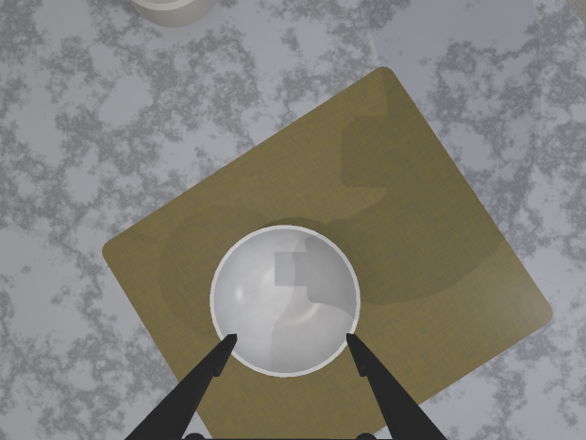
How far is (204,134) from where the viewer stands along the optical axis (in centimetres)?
21.5

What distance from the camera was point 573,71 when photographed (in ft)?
0.67

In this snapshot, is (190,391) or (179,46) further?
(179,46)

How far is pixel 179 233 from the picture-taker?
0.21 meters

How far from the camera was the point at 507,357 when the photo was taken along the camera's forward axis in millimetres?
201

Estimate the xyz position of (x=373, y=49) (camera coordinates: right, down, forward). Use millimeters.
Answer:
(73, -156, 212)

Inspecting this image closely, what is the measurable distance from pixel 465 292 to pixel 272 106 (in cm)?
24.0

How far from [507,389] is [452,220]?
154 millimetres

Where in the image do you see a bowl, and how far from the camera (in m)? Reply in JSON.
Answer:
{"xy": [285, 300], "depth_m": 0.204}

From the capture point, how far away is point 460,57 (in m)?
0.21

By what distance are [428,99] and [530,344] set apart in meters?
0.23

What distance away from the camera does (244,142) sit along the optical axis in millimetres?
214

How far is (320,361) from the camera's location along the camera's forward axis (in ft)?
0.58

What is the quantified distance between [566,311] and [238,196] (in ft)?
1.00

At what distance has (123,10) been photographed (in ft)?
0.73

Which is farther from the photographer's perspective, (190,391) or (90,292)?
(90,292)

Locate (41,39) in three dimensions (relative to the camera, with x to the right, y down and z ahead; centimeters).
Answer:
(-23.8, -17.1, 22.3)
